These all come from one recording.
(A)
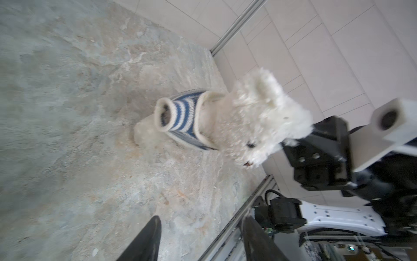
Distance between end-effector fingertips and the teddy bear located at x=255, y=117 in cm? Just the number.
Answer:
11.7
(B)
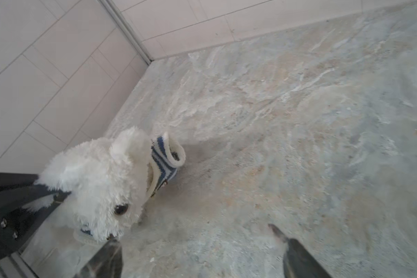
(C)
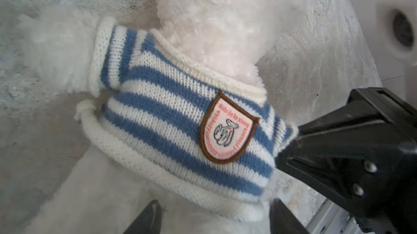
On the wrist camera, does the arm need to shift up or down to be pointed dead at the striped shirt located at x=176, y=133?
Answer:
up
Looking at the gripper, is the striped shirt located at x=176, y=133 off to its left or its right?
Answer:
left
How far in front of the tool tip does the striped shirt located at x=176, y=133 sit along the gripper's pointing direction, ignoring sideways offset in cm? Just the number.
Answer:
2.6
